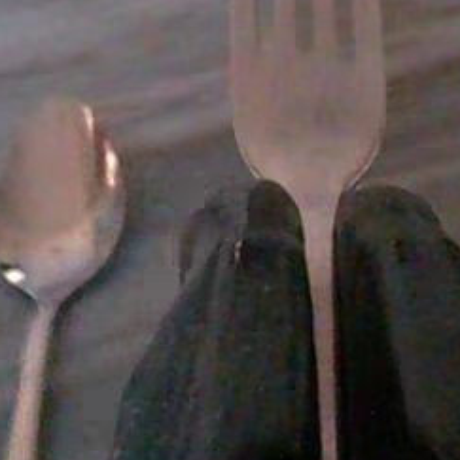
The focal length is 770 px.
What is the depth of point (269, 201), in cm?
8.9
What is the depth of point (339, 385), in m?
0.076
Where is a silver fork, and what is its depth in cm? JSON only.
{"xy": [307, 101], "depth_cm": 12.1}
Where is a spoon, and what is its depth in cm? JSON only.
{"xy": [55, 214], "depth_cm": 21.9}
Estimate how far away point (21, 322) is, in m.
0.197
